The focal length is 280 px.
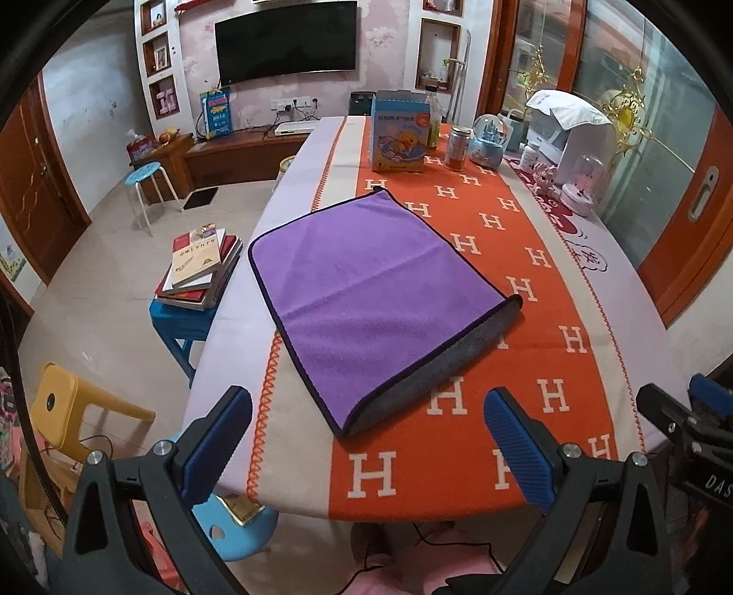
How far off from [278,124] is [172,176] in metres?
0.992

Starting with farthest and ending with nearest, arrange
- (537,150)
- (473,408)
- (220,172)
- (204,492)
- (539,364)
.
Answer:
1. (220,172)
2. (537,150)
3. (539,364)
4. (473,408)
5. (204,492)

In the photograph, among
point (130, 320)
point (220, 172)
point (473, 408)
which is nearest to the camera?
point (473, 408)

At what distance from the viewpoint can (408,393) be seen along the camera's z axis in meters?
0.272

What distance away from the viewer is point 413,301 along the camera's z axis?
0.358m

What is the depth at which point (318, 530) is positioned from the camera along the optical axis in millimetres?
740

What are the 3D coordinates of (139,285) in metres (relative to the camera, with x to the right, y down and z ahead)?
(-1.409, -0.157, 1.339)

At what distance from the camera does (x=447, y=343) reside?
29.5 cm

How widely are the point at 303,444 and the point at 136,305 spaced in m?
1.635

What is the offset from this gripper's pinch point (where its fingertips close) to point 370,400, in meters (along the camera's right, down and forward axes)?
(0.005, 0.048, 0.120)

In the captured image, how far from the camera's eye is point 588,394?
0.282m

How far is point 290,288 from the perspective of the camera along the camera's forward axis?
365 mm

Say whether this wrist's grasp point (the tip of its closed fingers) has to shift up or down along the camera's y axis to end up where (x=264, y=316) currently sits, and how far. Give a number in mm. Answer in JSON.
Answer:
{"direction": "up", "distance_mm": 27}

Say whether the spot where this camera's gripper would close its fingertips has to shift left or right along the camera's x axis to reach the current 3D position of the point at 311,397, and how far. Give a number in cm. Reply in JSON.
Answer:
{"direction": "left", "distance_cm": 5.6}

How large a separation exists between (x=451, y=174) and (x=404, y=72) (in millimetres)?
1719

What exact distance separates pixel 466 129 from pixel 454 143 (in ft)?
0.173

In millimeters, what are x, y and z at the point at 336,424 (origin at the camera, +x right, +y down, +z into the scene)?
(-29, 113, 263)

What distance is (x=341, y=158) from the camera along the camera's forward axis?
630 mm

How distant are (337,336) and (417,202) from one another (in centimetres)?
33.2

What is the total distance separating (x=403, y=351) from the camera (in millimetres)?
315

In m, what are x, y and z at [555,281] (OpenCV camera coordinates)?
(0.329, -0.051, 0.404)

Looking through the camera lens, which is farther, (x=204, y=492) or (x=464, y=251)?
(x=464, y=251)

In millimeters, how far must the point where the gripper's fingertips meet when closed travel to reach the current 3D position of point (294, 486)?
177

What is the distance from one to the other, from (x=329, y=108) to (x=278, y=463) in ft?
7.856

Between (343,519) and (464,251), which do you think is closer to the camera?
(343,519)

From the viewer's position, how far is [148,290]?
4.328ft

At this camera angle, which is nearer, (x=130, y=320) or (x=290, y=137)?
(x=130, y=320)
